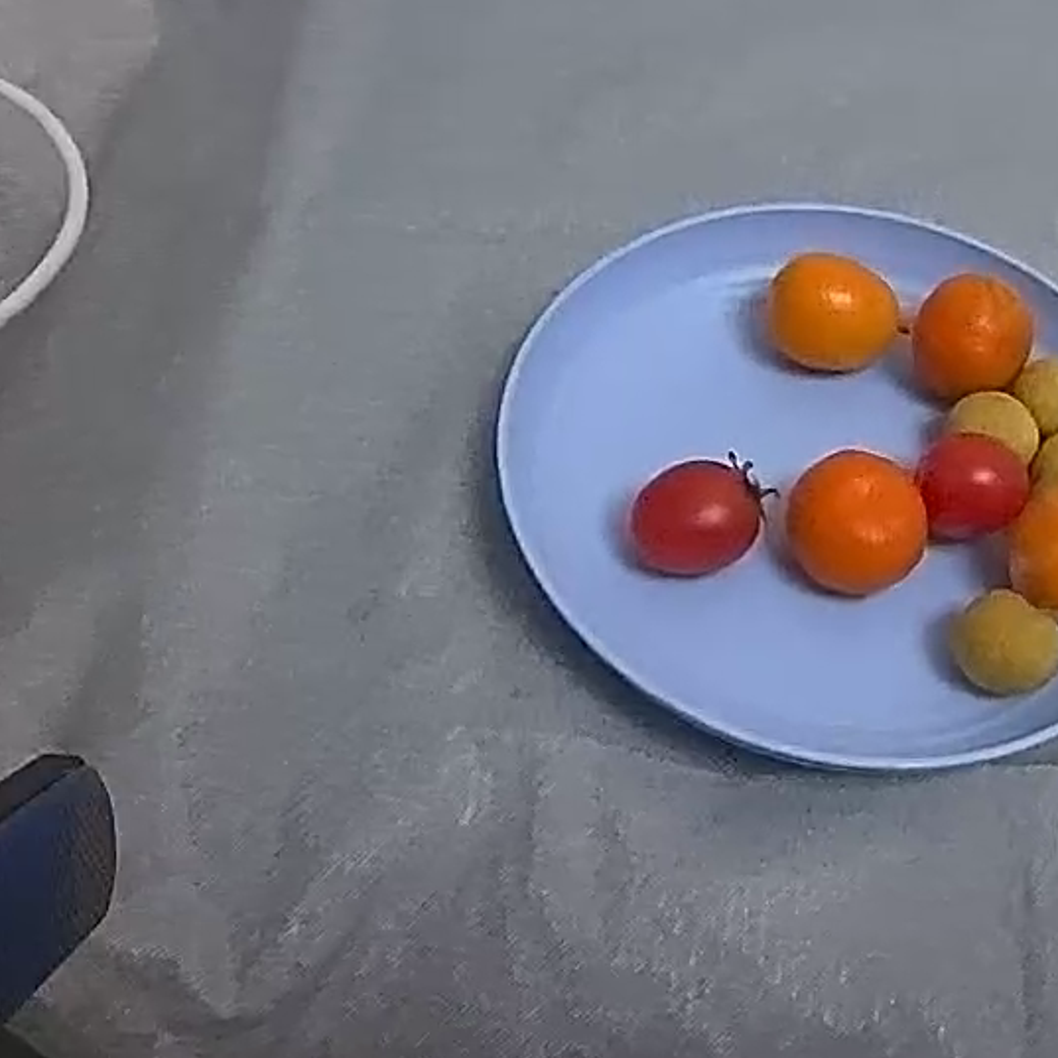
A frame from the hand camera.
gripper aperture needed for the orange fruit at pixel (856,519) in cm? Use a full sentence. To fit around the orange fruit at pixel (856,519), the fingers should spread 3.7 cm.
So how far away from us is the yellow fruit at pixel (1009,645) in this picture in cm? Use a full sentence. Seen from the camera, the yellow fruit at pixel (1009,645) lies at a depth of 36.1 cm.
